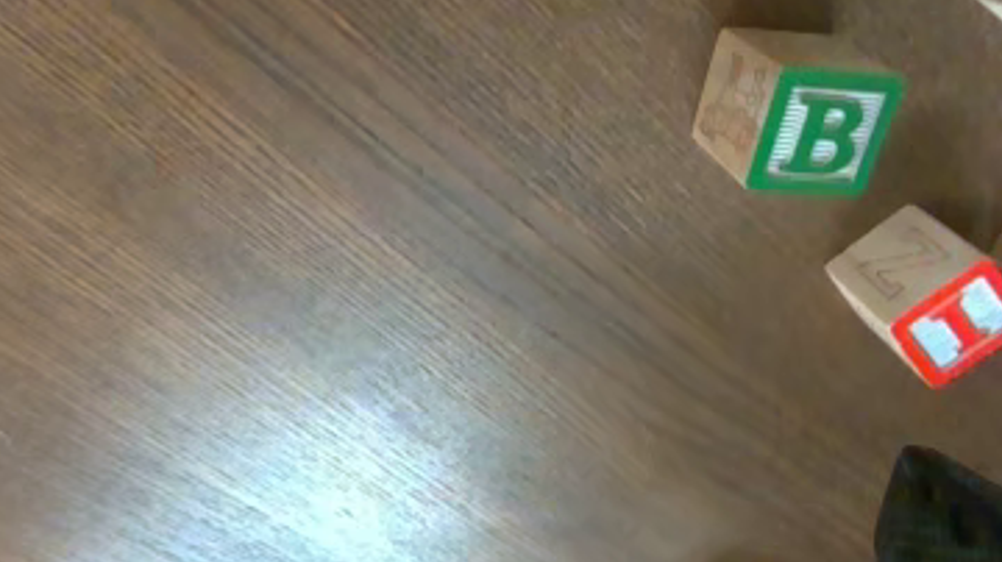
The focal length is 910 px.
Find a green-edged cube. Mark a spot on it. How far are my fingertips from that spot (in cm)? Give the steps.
Where the fingertips would meet: pixel (370, 522), depth ≈ 9.5 cm
Green-edged cube: pixel (797, 98), depth ≈ 19.6 cm
Ahead = object depth - fingertip depth = 19.6 - 9.5 = 10.1 cm
Right of the fingertips ≈ 9.2 cm
Down from the fingertips ≈ -5.6 cm
Total distance = sqrt(ahead^2 + right^2 + down^2) = sqrt(10.1^2 + 9.2^2 + (-5.6)^2) = 14.8 cm
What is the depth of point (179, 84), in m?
0.213
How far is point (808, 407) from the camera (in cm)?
28.0
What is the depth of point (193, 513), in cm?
27.6
